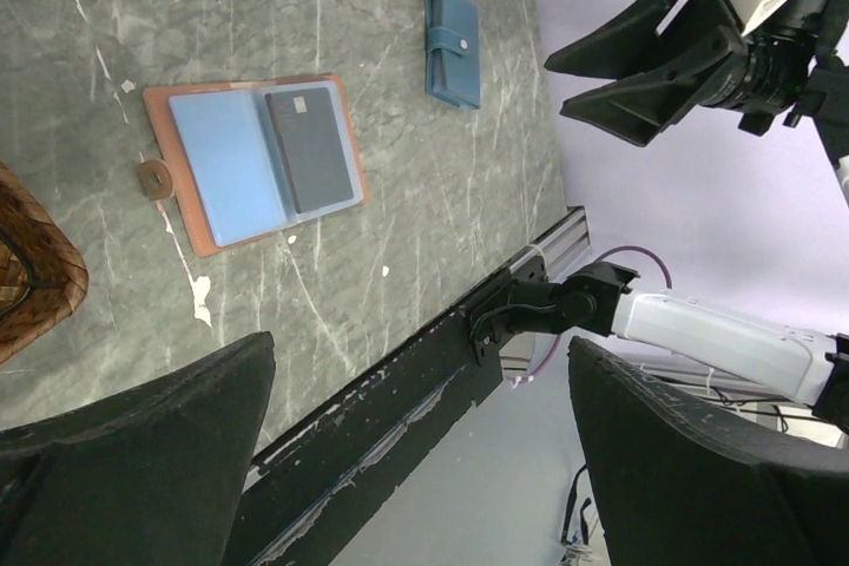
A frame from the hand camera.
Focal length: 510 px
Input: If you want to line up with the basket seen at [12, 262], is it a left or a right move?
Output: left
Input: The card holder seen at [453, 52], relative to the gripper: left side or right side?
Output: right
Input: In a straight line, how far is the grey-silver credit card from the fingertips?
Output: 27.8 cm
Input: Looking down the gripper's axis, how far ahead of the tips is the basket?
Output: 8.4 cm
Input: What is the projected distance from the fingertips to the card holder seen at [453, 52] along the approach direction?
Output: 42.3 cm
